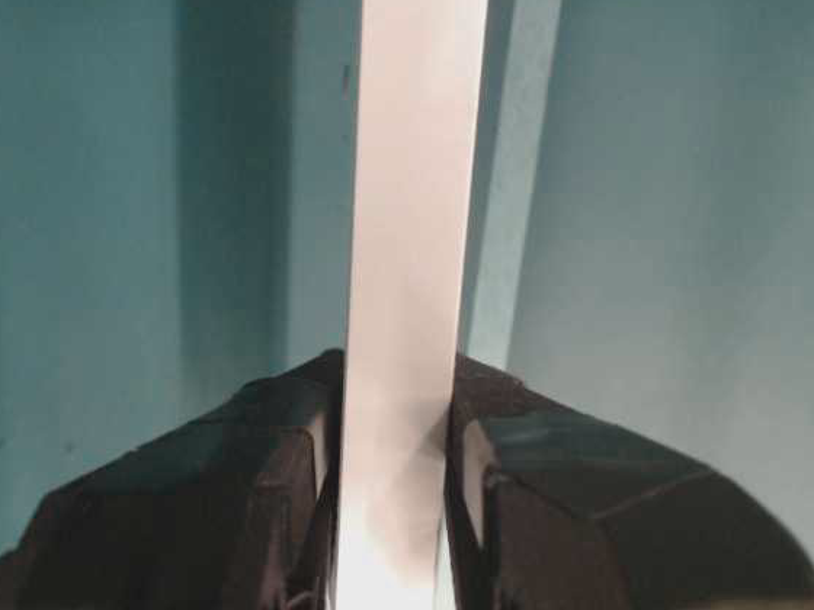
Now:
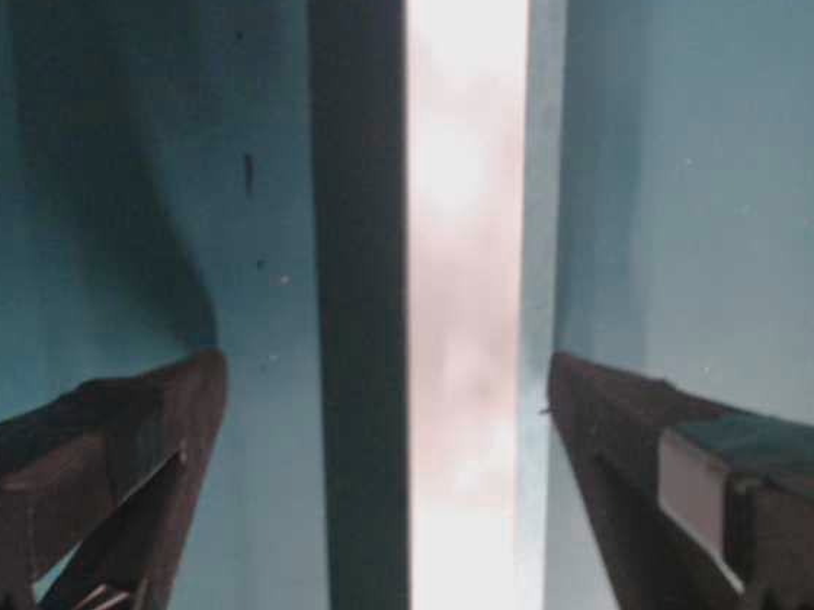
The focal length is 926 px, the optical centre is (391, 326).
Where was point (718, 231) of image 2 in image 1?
[645, 153]
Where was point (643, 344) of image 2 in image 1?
[586, 221]
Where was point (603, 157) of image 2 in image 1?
[578, 95]
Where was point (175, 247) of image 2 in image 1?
[290, 121]
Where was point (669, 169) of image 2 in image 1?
[619, 108]
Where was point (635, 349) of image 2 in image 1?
[581, 224]
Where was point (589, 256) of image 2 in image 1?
[560, 159]
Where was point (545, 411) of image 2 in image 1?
[518, 257]
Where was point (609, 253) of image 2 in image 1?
[573, 159]
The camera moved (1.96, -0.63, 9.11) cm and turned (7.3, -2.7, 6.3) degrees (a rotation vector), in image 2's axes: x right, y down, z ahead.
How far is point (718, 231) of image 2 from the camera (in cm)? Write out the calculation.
Same point in image 1: (645, 153)
Lens distortion: small
With the camera's turn undone = (645, 153) rotated by (-7.3, 2.7, -6.3) degrees = (674, 242)
Disparity in x = 674 - 718 = -44 px
Pixels from centre = 674 - 391 = 283 px
Depth = (focal length * move right - pixels from centre * move ahead) / disparity = (926 * 1.96 - 283 * 9.11) / (-44) = (1814.96 - 2578.13) / (-44) = -763.17 / (-44) = 17.3 cm
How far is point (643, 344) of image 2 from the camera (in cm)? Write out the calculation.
Same point in image 1: (586, 221)
Lens distortion: small
With the camera's turn undone = (586, 221) rotated by (-7.3, 2.7, -6.3) degrees = (624, 316)
Disparity in y = 316 - 344 = -28 px
Pixels from centre = 316 - 326 = -10 px
Depth = (focal length * move down - pixels from centre * move ahead) / disparity = (926 * (-0.63) - (-10) * 9.11) / (-28) = (-583.38 - (-91.1)) / (-28) = -492.28 / (-28) = 17.6 cm
